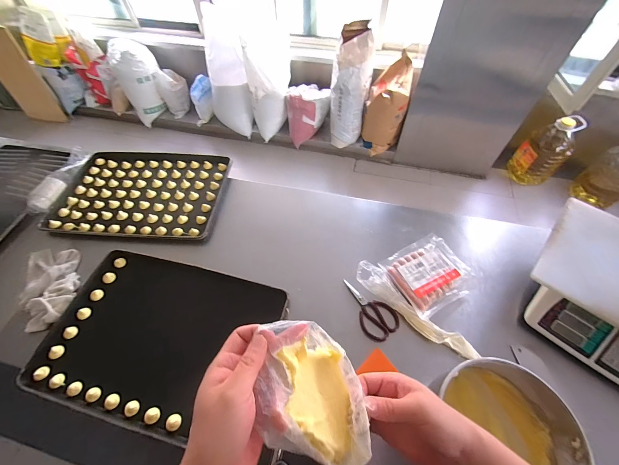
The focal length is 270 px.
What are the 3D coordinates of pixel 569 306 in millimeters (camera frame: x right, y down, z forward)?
(664, 189, 696)

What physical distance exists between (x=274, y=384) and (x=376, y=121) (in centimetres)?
214.7

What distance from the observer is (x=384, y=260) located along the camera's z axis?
0.940 metres

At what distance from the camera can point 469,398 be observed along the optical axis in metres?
0.592

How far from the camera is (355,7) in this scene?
2010 millimetres

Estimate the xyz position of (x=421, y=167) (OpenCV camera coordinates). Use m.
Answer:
(0.969, -0.562, 2.361)

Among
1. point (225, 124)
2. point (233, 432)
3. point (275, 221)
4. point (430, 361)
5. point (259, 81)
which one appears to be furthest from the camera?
point (225, 124)

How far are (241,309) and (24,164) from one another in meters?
1.258

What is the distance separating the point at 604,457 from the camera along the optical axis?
612 millimetres

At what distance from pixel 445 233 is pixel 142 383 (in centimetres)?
103.0

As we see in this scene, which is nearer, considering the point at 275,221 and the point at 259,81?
the point at 275,221

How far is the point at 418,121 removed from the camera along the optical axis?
82.00 inches

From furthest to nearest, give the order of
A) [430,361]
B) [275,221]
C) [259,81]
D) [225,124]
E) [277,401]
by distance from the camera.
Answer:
[225,124]
[259,81]
[275,221]
[430,361]
[277,401]

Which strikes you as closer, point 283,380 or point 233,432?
point 233,432

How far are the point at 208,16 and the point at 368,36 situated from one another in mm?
1219

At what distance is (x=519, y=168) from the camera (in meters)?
2.288

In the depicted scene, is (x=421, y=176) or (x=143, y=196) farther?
(x=421, y=176)

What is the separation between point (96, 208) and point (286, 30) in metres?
2.142

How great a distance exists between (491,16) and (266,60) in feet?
4.603

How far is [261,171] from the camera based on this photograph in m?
2.608

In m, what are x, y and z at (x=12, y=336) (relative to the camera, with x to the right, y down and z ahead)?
(-0.822, 0.289, 0.755)

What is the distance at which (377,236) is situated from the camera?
959 mm

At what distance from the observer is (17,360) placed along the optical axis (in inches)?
29.05
